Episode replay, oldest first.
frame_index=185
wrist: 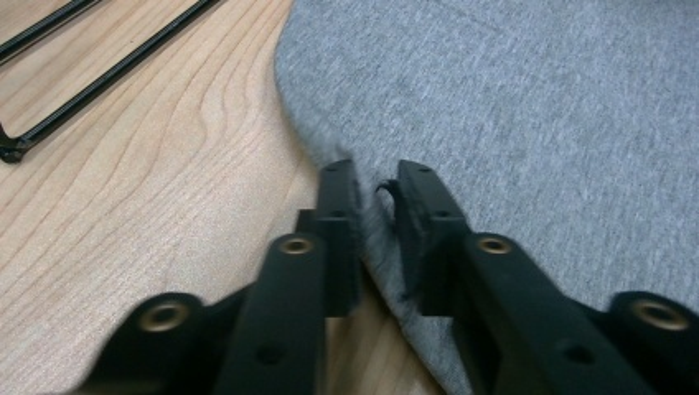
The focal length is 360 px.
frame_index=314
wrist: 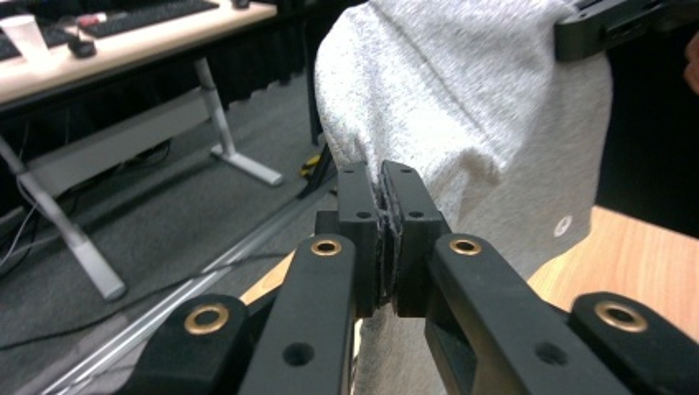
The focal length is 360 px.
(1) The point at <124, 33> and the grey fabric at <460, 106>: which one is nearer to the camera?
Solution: the grey fabric at <460, 106>
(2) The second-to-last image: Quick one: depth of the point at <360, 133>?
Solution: That's 108 mm.
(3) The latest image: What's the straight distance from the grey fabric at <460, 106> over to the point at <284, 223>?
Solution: About 1345 mm, straight-line.
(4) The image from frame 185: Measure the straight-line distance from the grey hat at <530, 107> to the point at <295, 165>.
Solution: It comes to 84 mm.
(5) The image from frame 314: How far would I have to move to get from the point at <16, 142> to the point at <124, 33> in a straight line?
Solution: I get 623 mm.
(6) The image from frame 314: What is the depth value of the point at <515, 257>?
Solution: Close to 210 mm.
